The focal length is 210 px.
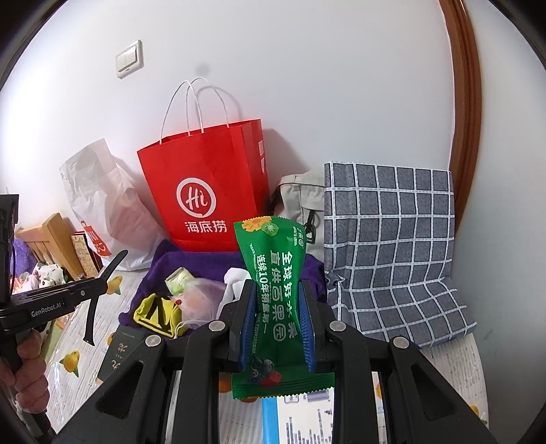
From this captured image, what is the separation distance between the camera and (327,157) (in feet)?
1.423

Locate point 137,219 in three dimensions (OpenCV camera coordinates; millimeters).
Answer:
(-317, -28, 398)

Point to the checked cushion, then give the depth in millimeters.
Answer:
(392, 245), 317 millimeters

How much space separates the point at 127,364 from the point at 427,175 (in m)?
0.432

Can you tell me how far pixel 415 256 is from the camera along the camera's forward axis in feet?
1.042

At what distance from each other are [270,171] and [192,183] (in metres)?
0.180

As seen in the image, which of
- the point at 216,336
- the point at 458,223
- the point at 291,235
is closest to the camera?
the point at 216,336

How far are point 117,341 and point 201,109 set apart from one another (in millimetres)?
476

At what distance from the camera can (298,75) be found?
1.097 feet

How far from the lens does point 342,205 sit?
30.4cm

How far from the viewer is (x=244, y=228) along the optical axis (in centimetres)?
14.7

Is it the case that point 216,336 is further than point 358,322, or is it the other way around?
point 358,322

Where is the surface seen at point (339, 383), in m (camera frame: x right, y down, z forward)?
(0.019, 0.047, 0.051)

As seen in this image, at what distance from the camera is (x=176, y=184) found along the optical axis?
0.360 metres

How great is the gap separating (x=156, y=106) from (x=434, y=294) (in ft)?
2.332

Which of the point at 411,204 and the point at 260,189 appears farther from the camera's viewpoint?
the point at 260,189

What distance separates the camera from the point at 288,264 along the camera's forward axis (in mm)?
128

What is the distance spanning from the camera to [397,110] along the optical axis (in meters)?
0.349
